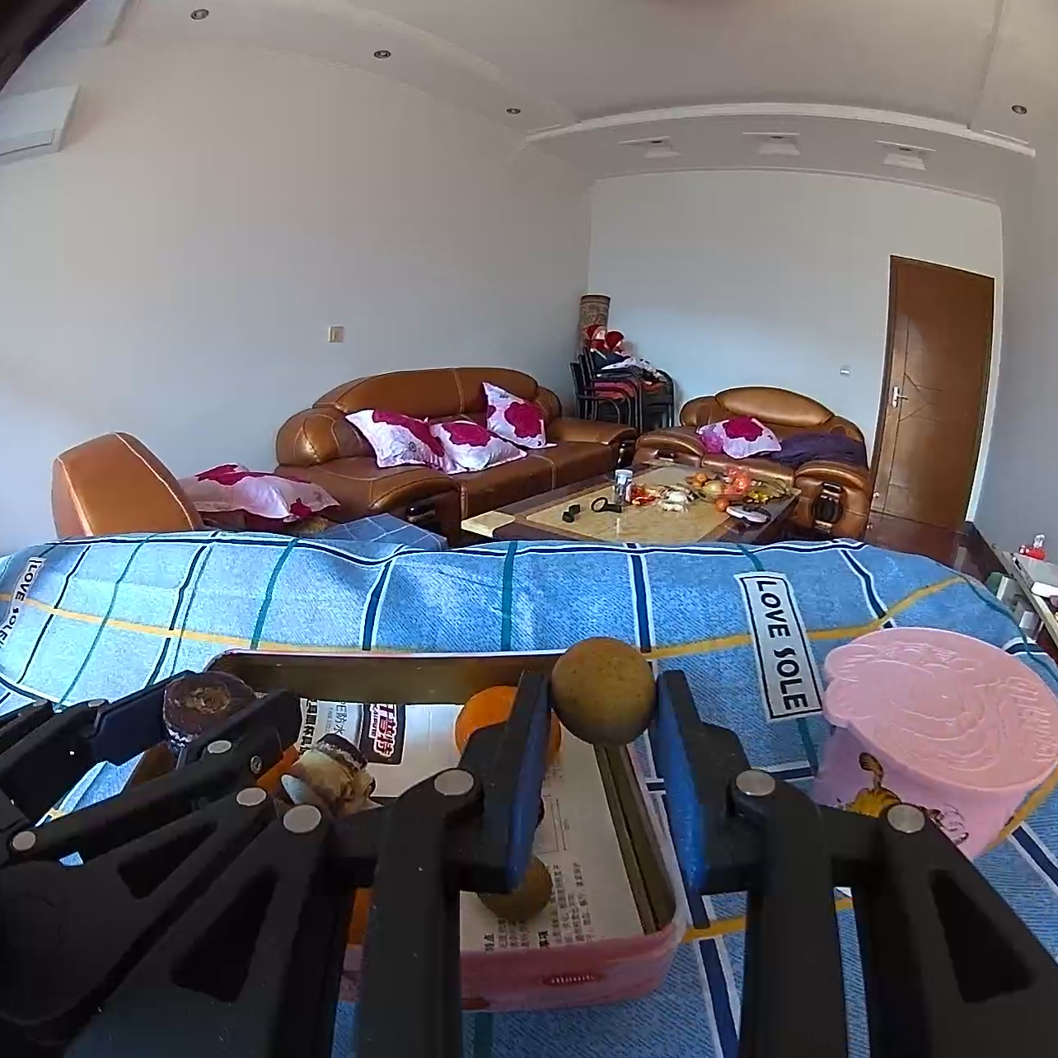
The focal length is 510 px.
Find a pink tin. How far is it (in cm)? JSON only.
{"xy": [942, 721], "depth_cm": 13.6}
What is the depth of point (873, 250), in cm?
301.2
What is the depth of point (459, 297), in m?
2.945
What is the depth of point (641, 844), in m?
0.166
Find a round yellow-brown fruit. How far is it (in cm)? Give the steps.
Position in the image: (602, 684)
Endpoints: (602, 638), (602, 745)
Size in pixels = 745 - 638 = 107 px
True size ~ 2.5 cm
Distance from the camera = focal length * true size / size in pixels = 510 * 2.5 / 107 = 11.9 cm
